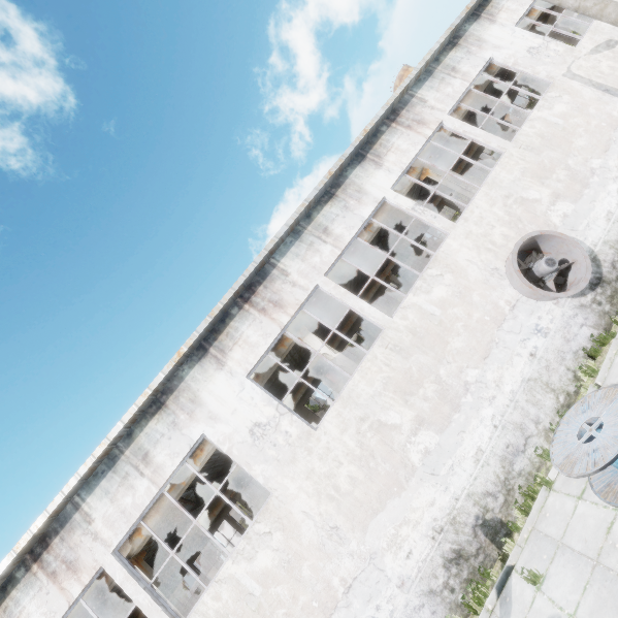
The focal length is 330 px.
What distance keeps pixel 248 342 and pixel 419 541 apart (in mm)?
7098

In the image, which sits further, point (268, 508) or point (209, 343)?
point (209, 343)

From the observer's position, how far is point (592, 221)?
10816 millimetres

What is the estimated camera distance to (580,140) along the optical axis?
11870 mm

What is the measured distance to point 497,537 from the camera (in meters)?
8.23

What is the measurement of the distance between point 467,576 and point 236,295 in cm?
979

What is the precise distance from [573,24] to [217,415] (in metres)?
66.4

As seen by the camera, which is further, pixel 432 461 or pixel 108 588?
pixel 108 588

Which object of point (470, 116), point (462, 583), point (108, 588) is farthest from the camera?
point (470, 116)

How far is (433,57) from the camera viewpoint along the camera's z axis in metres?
13.6

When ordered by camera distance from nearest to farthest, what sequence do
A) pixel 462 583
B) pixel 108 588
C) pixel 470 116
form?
pixel 462 583, pixel 108 588, pixel 470 116

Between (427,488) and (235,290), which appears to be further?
(235,290)

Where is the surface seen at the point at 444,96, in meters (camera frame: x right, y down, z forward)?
(5.32, -8.37, 13.04)

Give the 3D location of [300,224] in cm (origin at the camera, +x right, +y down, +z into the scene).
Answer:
(-30, -297, 1165)

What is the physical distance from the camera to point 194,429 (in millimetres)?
9668

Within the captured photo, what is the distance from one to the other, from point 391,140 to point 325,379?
56.1 ft

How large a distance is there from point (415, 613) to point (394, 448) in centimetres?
369

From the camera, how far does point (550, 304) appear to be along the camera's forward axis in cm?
1003

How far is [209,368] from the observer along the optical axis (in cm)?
1023

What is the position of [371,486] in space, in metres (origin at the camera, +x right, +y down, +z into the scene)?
(1.69, 4.77, 8.82)

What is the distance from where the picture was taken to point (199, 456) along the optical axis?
12.1 m

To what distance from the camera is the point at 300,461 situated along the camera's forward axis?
9.16 m

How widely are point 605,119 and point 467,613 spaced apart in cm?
1645
